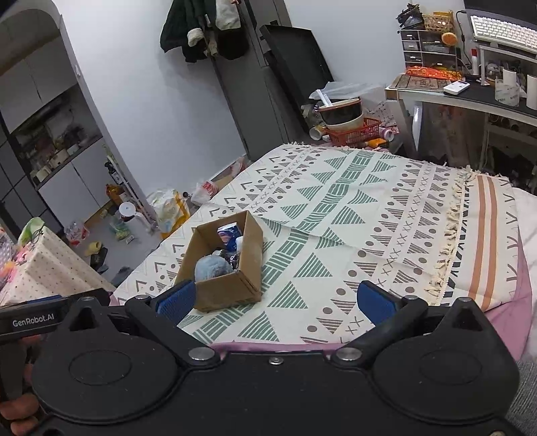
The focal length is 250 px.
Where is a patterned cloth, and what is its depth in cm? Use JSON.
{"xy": [342, 217], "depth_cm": 57.5}
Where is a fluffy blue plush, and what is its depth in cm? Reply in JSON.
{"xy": [209, 267], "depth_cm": 47.3}
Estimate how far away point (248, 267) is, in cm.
45.7
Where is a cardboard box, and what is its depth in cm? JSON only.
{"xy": [237, 288], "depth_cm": 44.3}
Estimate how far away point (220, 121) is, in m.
1.76
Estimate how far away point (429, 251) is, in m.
0.44
